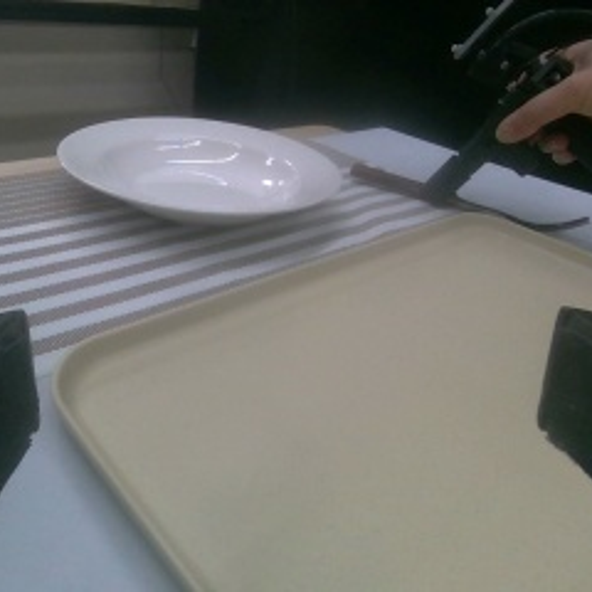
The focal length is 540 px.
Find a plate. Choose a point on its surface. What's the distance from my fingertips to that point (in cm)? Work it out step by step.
Where the fingertips would meet: at (277, 331), depth ≈ 11.4 cm
Plate: at (203, 168), depth ≈ 46.4 cm
Forward = object depth - fingertip depth = 46.4 - 11.4 = 35.0 cm
Right of the fingertips ≈ -3.5 cm
Down from the fingertips ≈ -11.8 cm
Distance = √(forward² + right² + down²) = √(35.0² + (-3.5)² + (-11.8)²) = 37.1 cm
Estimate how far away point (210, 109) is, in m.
1.638
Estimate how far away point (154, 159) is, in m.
0.455
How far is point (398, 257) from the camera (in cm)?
36.8
